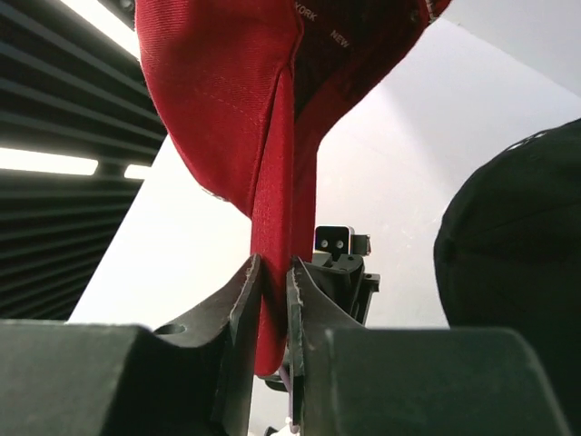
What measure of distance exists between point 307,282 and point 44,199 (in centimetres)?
274.9

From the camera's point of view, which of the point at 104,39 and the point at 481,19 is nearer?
the point at 481,19

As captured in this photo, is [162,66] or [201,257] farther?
[201,257]

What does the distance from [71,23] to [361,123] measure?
175.4 cm

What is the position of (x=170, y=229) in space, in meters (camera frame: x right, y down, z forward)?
(-0.284, 0.014, 0.836)

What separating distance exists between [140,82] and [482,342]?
2832mm

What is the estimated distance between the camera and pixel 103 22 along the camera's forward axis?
6.164 feet

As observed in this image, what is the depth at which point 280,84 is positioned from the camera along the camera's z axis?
4.70 inches

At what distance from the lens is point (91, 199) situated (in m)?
2.775

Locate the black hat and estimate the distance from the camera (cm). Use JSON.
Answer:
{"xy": [516, 245], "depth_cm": 19.7}

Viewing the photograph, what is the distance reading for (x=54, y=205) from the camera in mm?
2425

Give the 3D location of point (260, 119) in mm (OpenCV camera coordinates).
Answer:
(-11, -37, 126)

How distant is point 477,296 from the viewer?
8.32 inches

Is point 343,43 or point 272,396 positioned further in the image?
point 272,396

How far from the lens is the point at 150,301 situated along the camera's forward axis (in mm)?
855

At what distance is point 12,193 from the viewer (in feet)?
6.576

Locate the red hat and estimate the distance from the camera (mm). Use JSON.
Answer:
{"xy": [235, 100], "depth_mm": 128}

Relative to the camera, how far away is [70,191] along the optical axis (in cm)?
245.1

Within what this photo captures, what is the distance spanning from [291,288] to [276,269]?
0.025m
